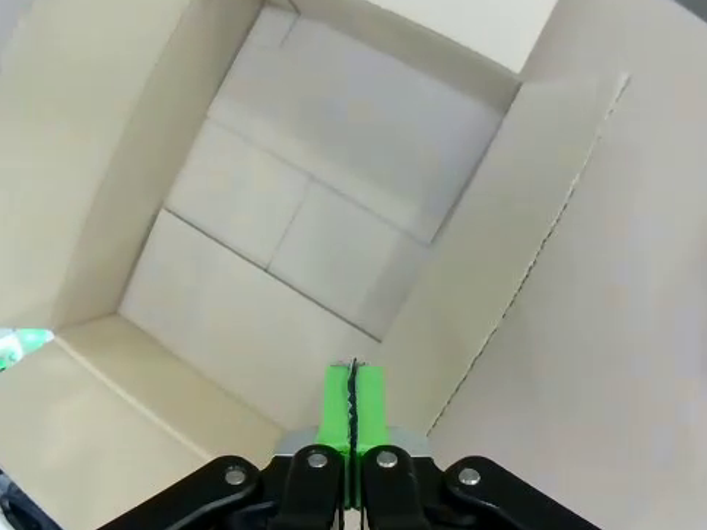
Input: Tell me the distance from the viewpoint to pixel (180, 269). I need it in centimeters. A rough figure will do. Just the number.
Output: 49
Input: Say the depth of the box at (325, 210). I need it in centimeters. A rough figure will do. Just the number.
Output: 45
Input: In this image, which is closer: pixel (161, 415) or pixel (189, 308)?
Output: pixel (161, 415)
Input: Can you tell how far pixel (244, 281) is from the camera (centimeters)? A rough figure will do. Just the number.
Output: 47
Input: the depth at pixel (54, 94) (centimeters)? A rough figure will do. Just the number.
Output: 31
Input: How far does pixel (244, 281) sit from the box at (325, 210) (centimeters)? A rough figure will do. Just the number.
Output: 10
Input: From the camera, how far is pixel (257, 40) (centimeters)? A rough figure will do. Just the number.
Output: 45
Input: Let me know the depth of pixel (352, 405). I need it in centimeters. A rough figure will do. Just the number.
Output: 13
